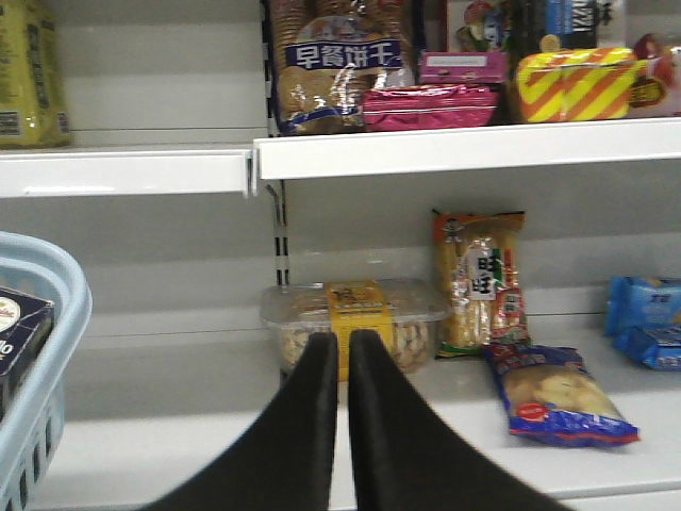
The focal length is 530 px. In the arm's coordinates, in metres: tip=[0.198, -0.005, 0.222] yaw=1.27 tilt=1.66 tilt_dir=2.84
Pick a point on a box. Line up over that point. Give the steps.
Box: pixel (20, 330)
Spot straight below the gripper: below the image
Gap right in the image: about -0.164 m
Gap up in the image: about 0.146 m
Image right, in the arm's axes = (cos(yaw), sin(yaw)) = (cos(1.27), sin(1.27)) = (0.296, 0.955)
Image up, in the arm's axes = (-sin(yaw), cos(yaw)) = (-0.955, 0.296)
Move = gap right * image right + gap up * image up = -0.164 * (0.296, 0.955) + 0.146 * (-0.955, 0.296) = (-0.188, -0.113) m
Target = tip + move = (0.198, -0.005) + (-0.188, -0.113) = (0.010, -0.118) m
Length of the move = sqrt((-0.188)^2 + (-0.113)^2) = 0.219 m
Lined up before the move (within 0.02 m)? 0.219 >= 0.02, so no
